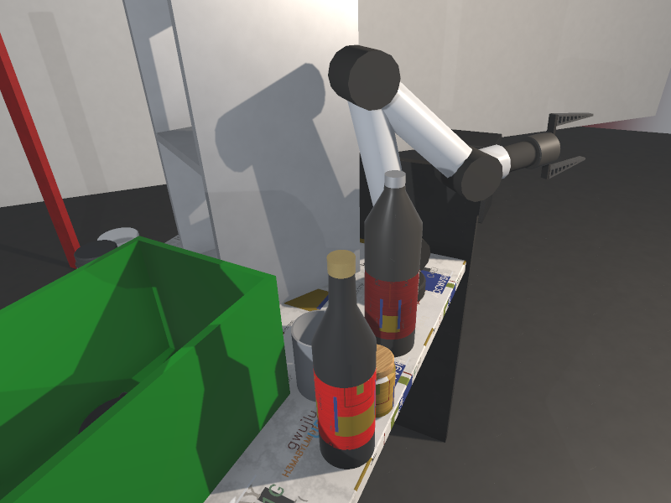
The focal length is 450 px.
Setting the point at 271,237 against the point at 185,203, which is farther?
the point at 185,203

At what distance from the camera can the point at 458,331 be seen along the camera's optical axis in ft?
3.661

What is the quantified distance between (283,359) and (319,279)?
29.9 cm

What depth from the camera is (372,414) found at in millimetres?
558

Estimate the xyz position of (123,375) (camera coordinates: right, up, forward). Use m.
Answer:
(-0.339, -0.198, 0.715)

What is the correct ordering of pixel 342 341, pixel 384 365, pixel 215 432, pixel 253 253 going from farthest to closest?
1. pixel 253 253
2. pixel 384 365
3. pixel 215 432
4. pixel 342 341

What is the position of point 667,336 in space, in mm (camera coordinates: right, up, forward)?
(1256, -322, 1689)

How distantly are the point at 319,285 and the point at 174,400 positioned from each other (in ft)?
1.638

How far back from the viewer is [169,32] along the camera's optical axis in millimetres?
826

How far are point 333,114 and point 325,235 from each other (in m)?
0.235

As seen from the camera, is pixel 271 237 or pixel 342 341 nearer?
pixel 342 341

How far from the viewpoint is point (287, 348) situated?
784mm

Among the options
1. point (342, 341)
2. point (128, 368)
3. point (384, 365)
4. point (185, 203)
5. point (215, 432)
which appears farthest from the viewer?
point (185, 203)

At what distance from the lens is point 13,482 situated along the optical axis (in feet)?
1.900

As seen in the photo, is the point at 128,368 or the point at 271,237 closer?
the point at 128,368

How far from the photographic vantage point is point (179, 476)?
1.635ft

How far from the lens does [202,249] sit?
1047 mm

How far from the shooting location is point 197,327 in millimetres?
716

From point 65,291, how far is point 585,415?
146.7 centimetres

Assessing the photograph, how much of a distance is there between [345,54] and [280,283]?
1.413ft

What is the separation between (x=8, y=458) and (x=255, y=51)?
2.127 ft

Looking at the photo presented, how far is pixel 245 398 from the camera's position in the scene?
0.583 meters

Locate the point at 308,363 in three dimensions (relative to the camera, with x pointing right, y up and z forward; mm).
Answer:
(-39, -161, 642)
